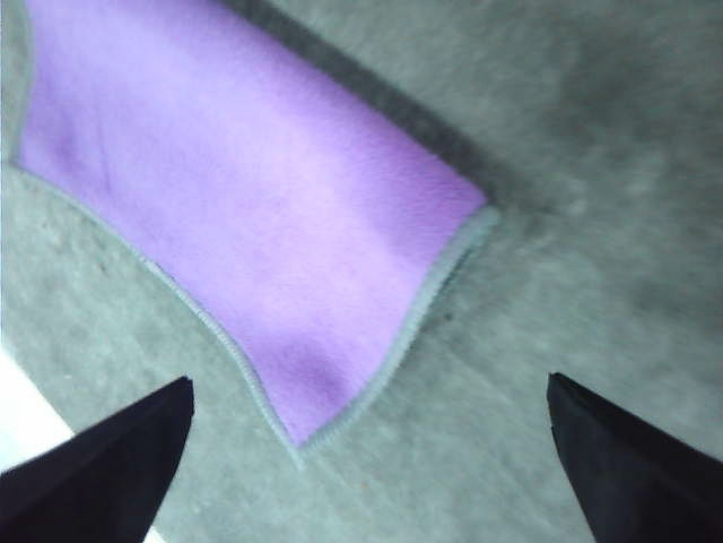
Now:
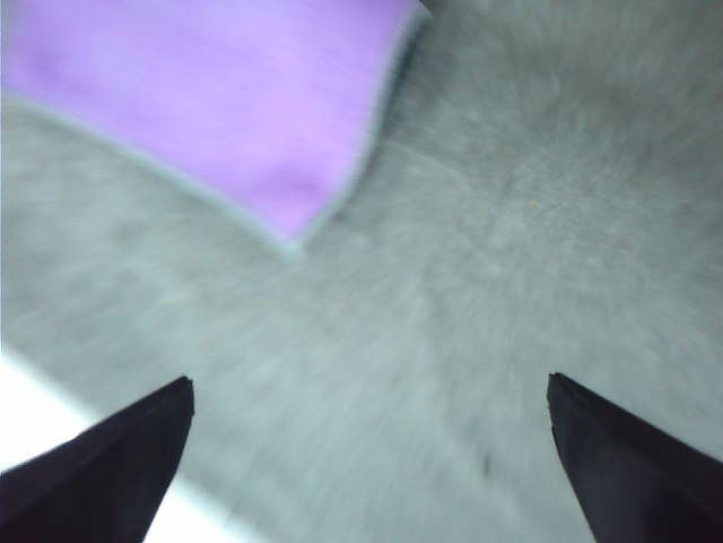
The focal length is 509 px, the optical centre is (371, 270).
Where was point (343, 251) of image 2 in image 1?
[369, 436]
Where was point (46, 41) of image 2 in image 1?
[73, 137]
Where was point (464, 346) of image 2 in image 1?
out of view
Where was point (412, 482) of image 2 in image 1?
out of view
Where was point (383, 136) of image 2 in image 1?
[426, 332]
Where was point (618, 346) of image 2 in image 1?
out of view
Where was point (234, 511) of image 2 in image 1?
out of view
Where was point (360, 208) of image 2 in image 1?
[392, 399]
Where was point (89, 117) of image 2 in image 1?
[116, 224]
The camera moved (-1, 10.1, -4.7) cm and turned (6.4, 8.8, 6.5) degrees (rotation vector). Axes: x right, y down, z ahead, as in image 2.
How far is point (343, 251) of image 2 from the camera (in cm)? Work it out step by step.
Match in image 1: (369, 436)
Lens distortion: small
Corrected for the turn = (369, 436) rotated by (-6.4, -8.8, -6.5) degrees = (312, 507)
Disparity in y = 507 - 251 = 256 px
Pixels from centre = 507 - 270 = 237 px
Depth = (focal length * move down - pixels from centre * move ahead) / disparity = (509 * 10.1 - 237 * (-4.7)) / 256 = (5140.9 - (-1113.9)) / 256 = 6254.8 / 256 = 24.4 cm
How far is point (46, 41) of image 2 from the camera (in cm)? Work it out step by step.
Match in image 1: (73, 137)
Lens distortion: small
Corrected for the turn = (73, 137) rotated by (-6.4, -8.8, -6.5) degrees = (-47, 227)
Disparity in y = 227 - 41 = 186 px
Pixels from centre = 227 - 270 = -43 px
Depth = (focal length * move down - pixels from centre * move ahead) / disparity = (509 * 10.1 - (-43) * (-4.7)) / 186 = (5140.9 - 202.1) / 186 = 4938.8 / 186 = 26.6 cm
